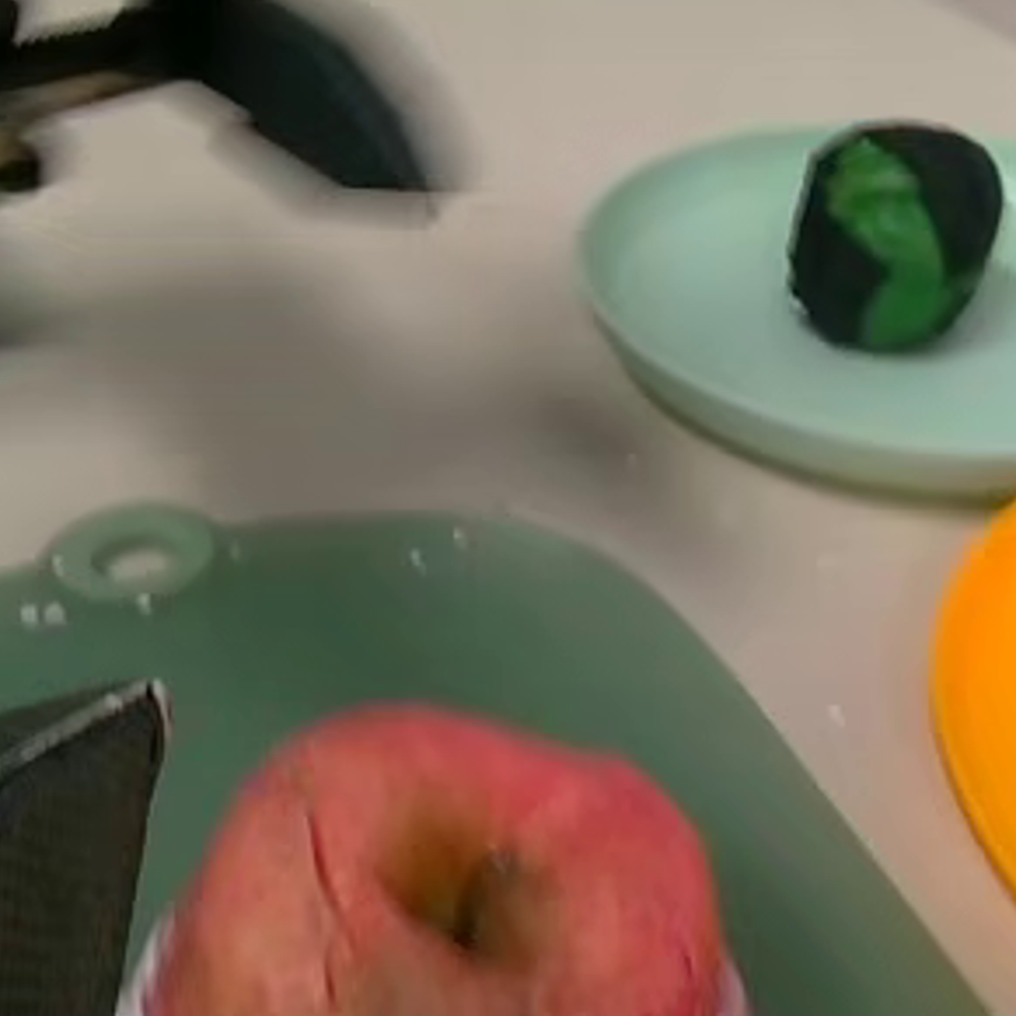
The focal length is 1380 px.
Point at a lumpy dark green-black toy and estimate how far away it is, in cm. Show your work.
Position in the image: (899, 221)
Opposite edges: (867, 349), (923, 126)
Apparent size = √((923 − 867)² + (349 − 126)²) = 230 px
True size ≈ 6.0 cm
Distance from the camera = focal length × true size / apparent size = 1380 × 6.0 / 230 = 36.0 cm
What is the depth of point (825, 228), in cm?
36.6
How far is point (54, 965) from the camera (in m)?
0.08
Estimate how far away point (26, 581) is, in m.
0.30
